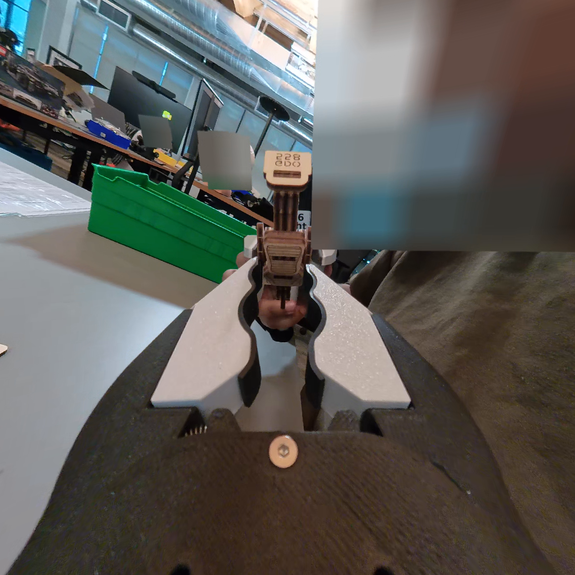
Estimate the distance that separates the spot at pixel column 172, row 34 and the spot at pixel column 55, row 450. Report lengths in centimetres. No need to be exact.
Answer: 659 cm.
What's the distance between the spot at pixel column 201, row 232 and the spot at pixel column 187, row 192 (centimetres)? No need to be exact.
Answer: 98 cm.
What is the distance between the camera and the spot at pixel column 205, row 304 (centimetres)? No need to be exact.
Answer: 10 cm.
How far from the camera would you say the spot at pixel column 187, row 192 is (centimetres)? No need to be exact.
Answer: 123 cm.
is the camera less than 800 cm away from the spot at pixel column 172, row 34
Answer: Yep.
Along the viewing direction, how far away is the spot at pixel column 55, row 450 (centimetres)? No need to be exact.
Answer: 13 cm.
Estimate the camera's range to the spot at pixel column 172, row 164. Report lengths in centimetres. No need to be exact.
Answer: 379 cm.
